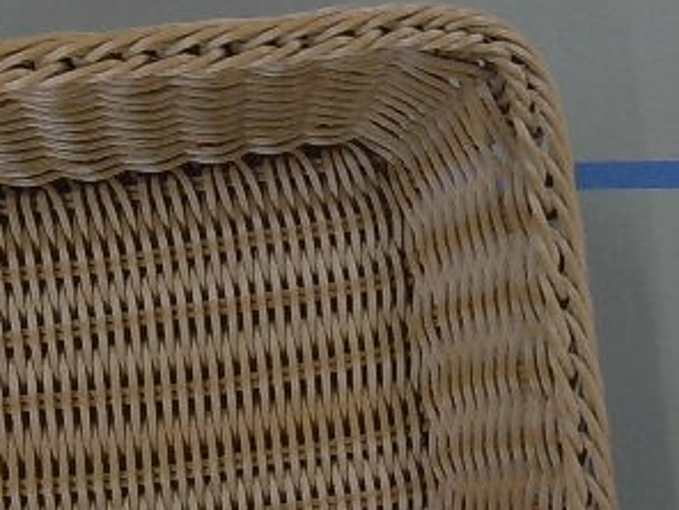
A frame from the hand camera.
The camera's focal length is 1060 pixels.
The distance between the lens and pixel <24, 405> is 34 centimetres.
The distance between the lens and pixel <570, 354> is 32 centimetres.
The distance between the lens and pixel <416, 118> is 35 centimetres.
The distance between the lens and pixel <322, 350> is 36 centimetres.
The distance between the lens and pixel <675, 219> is 40 centimetres.
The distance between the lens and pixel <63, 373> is 34 centimetres.
